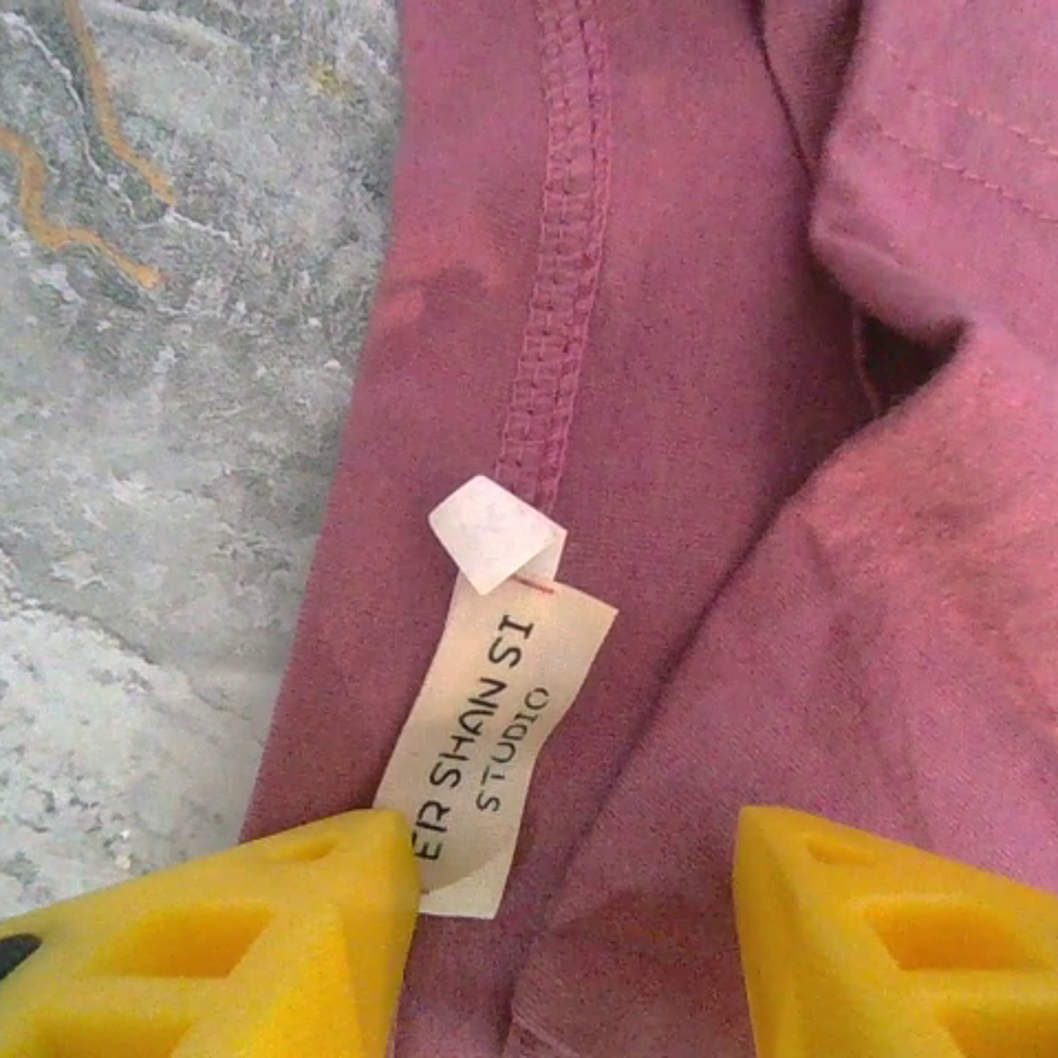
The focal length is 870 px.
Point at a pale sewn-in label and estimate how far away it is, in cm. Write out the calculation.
Location: (490, 739)
Endpoints: (421, 887), (540, 588)
Size in pixels = √((540 − 421)² + (887 − 588)²) = 322 px
Actual size ≈ 3.4 cm
Depth = focal length × actual size ÷ size in pixels = 870 × 3.4 ÷ 322 = 9.2 cm
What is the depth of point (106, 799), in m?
0.088
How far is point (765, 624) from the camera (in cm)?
9.8
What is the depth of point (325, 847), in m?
0.080
